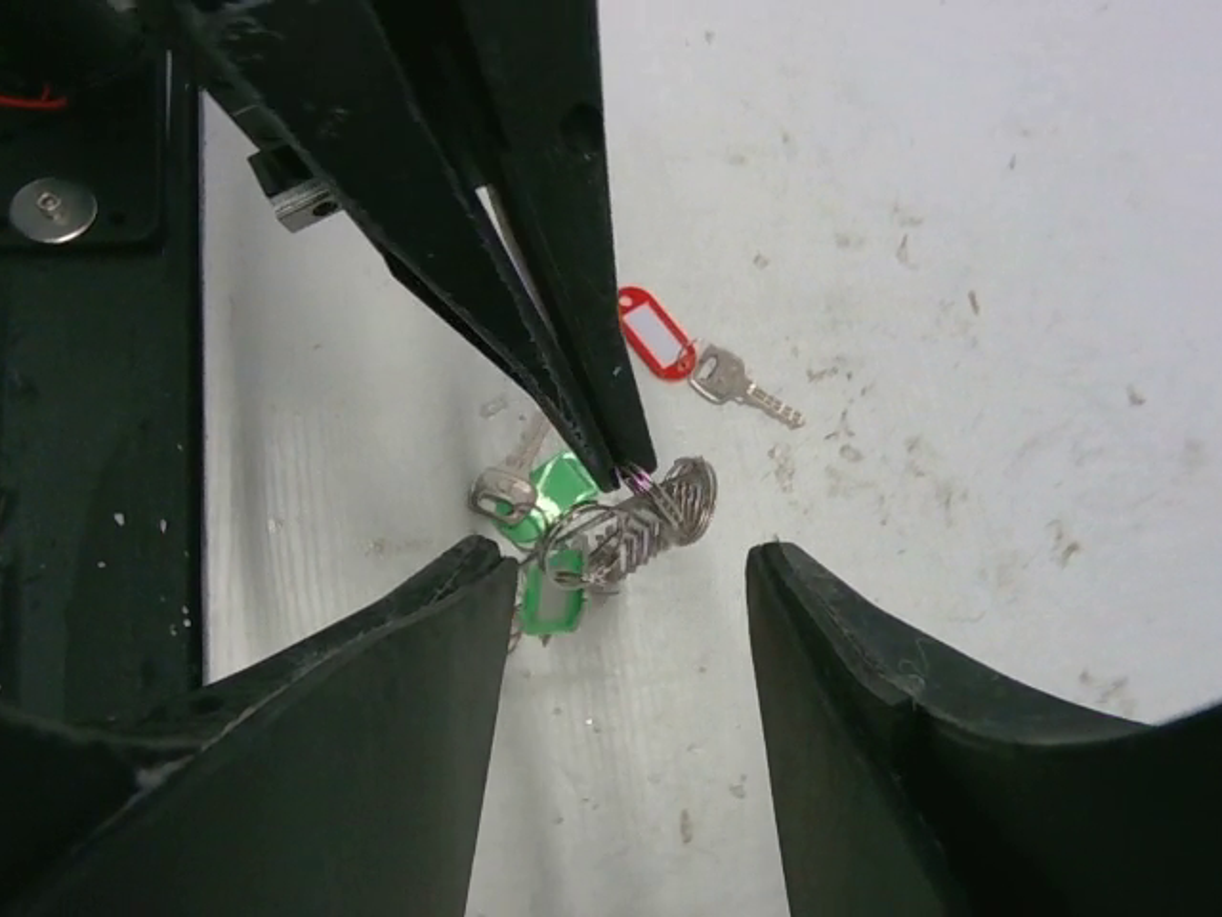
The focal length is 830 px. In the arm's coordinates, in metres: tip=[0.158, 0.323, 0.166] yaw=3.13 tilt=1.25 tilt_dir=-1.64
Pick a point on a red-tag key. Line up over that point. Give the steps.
Red-tag key: pixel (657, 339)
Spot straight below the gripper: (549, 672)
Gap right in the picture ≈ 0.041 m
Gap up in the picture ≈ 0.141 m
Picture right, in the arm's axes = (cos(yaw), sin(yaw)) = (cos(3.13), sin(3.13)) = (-1.000, 0.012)
Picture up, in the arm's axes = (-sin(yaw), cos(yaw)) = (-0.012, -1.000)
Move = gap right × picture right + gap up × picture up = 0.041 × (-1.000, 0.012) + 0.141 × (-0.012, -1.000) = (-0.043, -0.141) m
New position = tip + move = (0.158, 0.323) + (-0.043, -0.141) = (0.115, 0.182) m
Length of the move = √((-0.043)² + (-0.141)²) = 0.147 m
Already lined up (within 0.02 m)? 0.147 ≥ 0.02, so no
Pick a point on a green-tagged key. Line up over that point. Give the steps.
Green-tagged key: pixel (562, 482)
Spot straight below the gripper: (549, 672)
Gap right in the picture ≈ 0.002 m
Gap up in the picture ≈ 0.073 m
Picture right, in the arm's axes = (cos(yaw), sin(yaw)) = (cos(3.13), sin(3.13)) = (-1.000, 0.012)
Picture up, in the arm's axes = (-sin(yaw), cos(yaw)) = (-0.012, -1.000)
Move = gap right × picture right + gap up × picture up = 0.002 × (-1.000, 0.012) + 0.073 × (-0.012, -1.000) = (-0.003, -0.073) m
New position = tip + move = (0.158, 0.323) + (-0.003, -0.073) = (0.155, 0.250) m
Length of the move = √((-0.003)² + (-0.073)²) = 0.073 m
Already lined up (within 0.02 m)? 0.073 ≥ 0.02, so no
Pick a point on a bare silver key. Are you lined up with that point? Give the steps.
Bare silver key: pixel (718, 377)
Spot straight below the gripper: (549, 672)
Gap right in the picture ≈ 0.069 m
Gap up in the picture ≈ 0.126 m
Picture right, in the arm's axes = (cos(yaw), sin(yaw)) = (cos(3.13), sin(3.13)) = (-1.000, 0.012)
Picture up, in the arm's axes = (-sin(yaw), cos(yaw)) = (-0.012, -1.000)
Move = gap right × picture right + gap up × picture up = 0.069 × (-1.000, 0.012) + 0.126 × (-0.012, -1.000) = (-0.071, -0.125) m
New position = tip + move = (0.158, 0.323) + (-0.071, -0.125) = (0.087, 0.198) m
Length of the move = √((-0.071)² + (-0.125)²) = 0.144 m
Lined up (within 0.02 m)? 0.144 ≥ 0.02, so no
